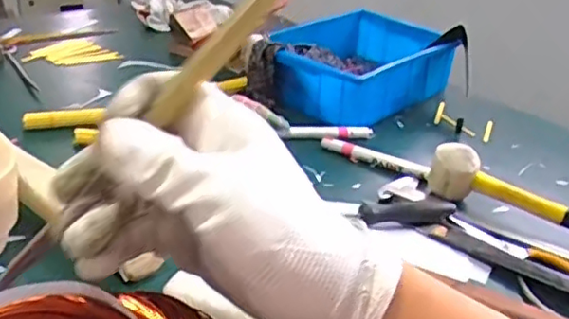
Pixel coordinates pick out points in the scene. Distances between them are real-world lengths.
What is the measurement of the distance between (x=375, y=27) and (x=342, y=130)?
32.6 centimetres

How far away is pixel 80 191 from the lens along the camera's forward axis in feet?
0.824

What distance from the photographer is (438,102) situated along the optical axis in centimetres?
94.1

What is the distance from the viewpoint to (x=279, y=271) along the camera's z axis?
0.788 ft

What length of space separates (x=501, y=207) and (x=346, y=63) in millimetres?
443

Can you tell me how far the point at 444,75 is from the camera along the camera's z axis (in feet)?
3.190

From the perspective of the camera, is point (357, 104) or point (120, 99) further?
point (357, 104)

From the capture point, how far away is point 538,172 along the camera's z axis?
0.784m

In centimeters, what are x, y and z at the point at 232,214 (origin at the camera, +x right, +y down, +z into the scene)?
(-1.9, 2.0, 23.3)

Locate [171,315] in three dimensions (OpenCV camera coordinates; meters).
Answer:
(-0.045, 0.062, 0.251)

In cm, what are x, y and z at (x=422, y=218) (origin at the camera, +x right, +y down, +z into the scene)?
(14.3, 6.1, 64.0)

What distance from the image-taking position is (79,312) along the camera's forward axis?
0.812ft

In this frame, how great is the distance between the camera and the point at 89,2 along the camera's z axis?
8.194 feet

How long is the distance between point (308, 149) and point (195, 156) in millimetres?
544

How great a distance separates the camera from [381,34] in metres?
1.065

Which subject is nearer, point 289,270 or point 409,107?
point 289,270

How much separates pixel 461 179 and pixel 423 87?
0.315 metres

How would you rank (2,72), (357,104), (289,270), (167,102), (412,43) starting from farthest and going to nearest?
1. (412,43)
2. (2,72)
3. (357,104)
4. (167,102)
5. (289,270)

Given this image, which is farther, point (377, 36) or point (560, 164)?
point (377, 36)

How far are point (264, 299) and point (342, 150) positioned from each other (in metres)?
0.532

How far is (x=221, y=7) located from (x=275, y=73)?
1.306 feet

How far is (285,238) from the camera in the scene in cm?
24.0

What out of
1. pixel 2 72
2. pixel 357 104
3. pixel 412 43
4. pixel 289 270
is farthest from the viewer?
pixel 412 43
